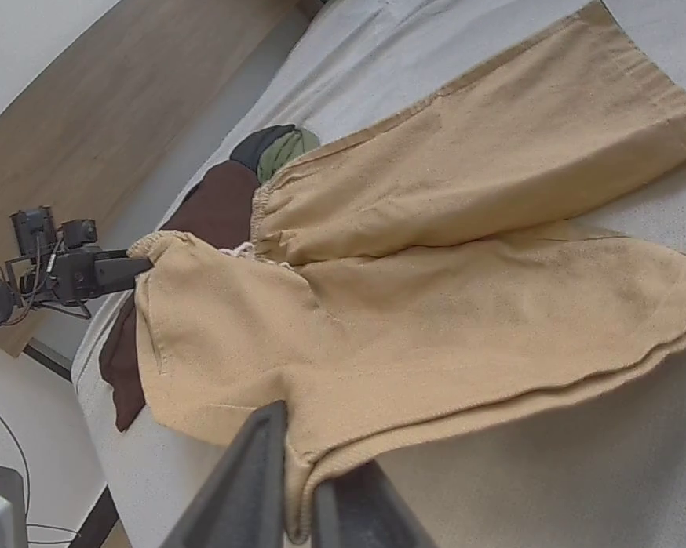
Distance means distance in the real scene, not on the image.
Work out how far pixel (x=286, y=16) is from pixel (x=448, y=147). About 115.6 centimeters
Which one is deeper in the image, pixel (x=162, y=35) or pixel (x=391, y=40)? Pixel (x=162, y=35)
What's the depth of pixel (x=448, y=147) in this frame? About 34.6 centimeters
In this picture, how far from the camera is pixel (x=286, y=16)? About 118.4 centimeters
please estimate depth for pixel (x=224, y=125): About 109.3 centimeters
